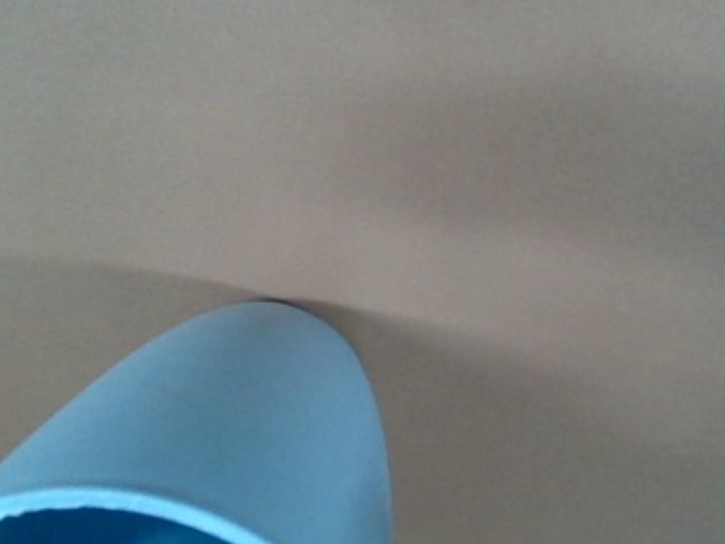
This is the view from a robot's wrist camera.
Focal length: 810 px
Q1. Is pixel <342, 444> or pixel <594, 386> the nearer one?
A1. Pixel <342, 444>

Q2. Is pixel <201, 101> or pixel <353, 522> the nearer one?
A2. Pixel <353, 522>

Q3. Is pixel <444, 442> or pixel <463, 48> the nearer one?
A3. Pixel <463, 48>

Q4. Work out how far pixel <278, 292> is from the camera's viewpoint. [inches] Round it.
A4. About 8 inches

